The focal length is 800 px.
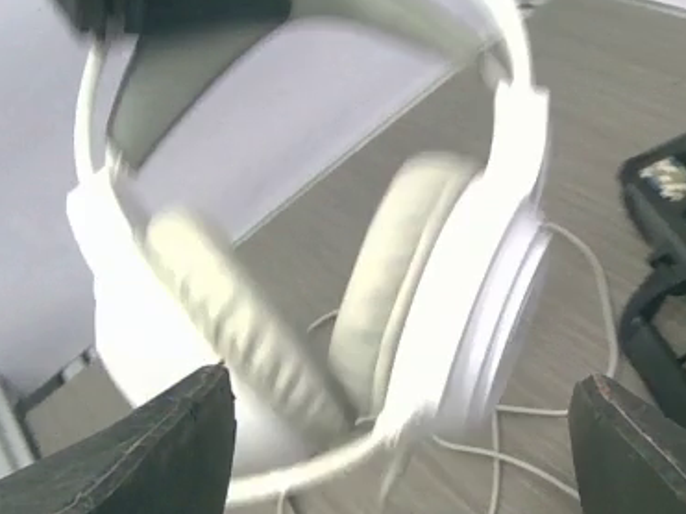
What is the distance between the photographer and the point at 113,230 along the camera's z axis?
0.952ft

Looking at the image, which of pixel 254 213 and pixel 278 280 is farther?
pixel 254 213

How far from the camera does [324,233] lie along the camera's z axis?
2.449 ft

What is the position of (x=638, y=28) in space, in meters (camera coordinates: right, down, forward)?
(0.289, -0.223, 0.766)

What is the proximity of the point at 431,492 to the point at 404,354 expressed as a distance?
0.948 feet

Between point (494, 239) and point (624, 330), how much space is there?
306 millimetres

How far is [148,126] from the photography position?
0.339 metres

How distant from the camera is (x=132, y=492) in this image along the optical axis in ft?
0.322

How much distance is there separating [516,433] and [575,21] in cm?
48.2

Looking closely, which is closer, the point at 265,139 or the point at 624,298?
the point at 624,298

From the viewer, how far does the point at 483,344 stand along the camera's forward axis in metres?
0.252

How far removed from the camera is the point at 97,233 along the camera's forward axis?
0.293 meters

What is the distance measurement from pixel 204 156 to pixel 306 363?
595 millimetres

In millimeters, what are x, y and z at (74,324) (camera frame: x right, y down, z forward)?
(-269, 69, 834)

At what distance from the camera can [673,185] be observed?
0.534 metres

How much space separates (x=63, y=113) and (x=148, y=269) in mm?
518

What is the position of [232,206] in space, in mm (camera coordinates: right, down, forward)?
(-115, -53, 869)

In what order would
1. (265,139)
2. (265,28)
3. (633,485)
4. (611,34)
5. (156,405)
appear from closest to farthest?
(633,485), (156,405), (265,28), (611,34), (265,139)

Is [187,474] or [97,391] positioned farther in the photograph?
[97,391]

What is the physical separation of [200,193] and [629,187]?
1.480ft

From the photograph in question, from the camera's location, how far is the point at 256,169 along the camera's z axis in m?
0.866

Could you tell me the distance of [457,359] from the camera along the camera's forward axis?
24.9 centimetres

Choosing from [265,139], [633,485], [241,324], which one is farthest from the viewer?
[265,139]
